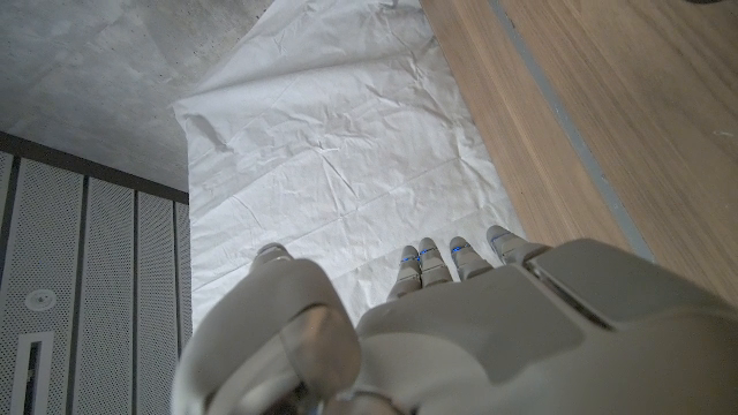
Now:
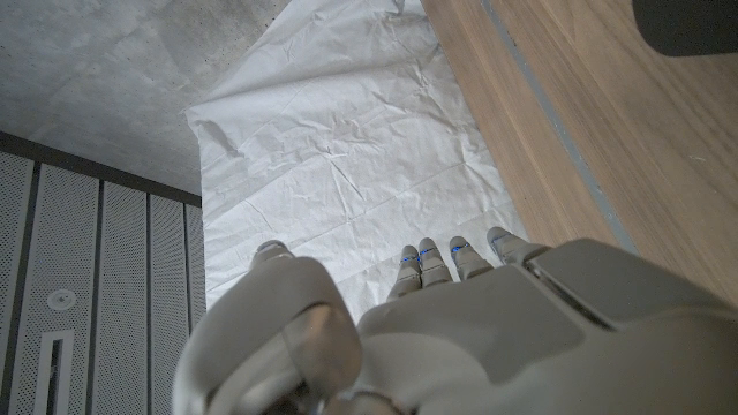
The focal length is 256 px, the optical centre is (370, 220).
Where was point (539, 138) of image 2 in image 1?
[538, 127]
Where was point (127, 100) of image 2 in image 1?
[112, 93]
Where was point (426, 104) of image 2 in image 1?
[420, 97]
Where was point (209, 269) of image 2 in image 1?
[195, 267]
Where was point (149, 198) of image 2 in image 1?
[137, 196]
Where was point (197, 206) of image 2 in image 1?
[186, 204]
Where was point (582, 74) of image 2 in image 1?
[588, 49]
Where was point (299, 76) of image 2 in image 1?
[290, 69]
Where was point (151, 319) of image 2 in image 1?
[137, 320]
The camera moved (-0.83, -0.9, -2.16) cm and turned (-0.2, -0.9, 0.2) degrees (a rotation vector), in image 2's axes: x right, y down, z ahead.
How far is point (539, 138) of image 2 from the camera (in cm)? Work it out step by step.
In image 1: (538, 127)
Lens distortion: small, but non-square pixels can throw off triangulation
Estimated depth ≈ 32.8 cm
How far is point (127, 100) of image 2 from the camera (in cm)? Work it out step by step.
In image 1: (112, 93)
Lens distortion: small, but non-square pixels can throw off triangulation
Estimated depth ≈ 100.6 cm
